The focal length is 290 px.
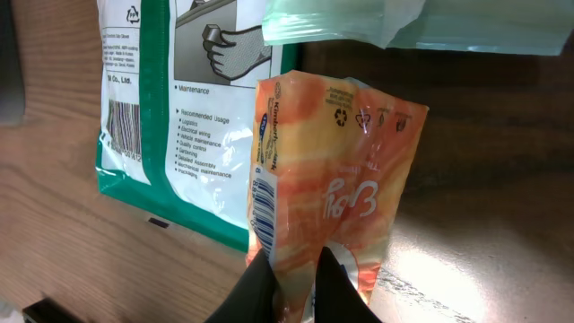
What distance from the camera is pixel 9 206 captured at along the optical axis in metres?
0.341

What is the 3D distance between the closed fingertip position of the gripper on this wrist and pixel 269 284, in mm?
23

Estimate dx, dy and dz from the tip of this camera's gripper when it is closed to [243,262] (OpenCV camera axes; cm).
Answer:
(-2.4, 2.0, 6.2)

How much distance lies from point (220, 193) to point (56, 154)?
0.676 ft

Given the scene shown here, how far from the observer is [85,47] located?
195 millimetres

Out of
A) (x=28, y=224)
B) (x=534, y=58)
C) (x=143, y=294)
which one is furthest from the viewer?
(x=28, y=224)

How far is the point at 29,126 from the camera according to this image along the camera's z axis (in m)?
0.268

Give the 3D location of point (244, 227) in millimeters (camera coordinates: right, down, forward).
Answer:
(-21, 30, 133)

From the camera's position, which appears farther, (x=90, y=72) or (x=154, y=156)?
(x=90, y=72)

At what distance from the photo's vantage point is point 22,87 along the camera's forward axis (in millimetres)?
255

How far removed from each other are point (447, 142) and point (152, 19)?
137 millimetres

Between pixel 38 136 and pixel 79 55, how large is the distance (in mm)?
115

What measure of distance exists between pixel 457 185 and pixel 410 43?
0.162 ft

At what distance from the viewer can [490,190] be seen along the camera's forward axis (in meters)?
0.093

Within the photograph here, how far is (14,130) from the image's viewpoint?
11.31 inches

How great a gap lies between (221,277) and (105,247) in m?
0.130

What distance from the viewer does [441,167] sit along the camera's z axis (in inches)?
3.88

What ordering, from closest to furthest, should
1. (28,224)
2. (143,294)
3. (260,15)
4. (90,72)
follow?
(260,15), (90,72), (143,294), (28,224)

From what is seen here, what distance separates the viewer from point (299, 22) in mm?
95

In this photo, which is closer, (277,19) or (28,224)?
(277,19)

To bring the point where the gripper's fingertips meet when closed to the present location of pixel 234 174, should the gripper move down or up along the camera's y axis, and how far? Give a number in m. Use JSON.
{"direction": "up", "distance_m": 0.028}

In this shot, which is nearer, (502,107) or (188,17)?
(502,107)

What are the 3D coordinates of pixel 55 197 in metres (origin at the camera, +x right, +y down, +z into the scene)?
(-0.220, 0.034, 0.270)

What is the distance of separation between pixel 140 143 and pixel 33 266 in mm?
315

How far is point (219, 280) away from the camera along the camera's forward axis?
0.170 m

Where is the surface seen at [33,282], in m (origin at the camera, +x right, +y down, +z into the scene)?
(-0.311, 0.146, 0.350)

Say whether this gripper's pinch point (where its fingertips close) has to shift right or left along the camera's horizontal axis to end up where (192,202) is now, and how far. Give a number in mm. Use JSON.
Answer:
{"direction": "left", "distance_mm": 49}
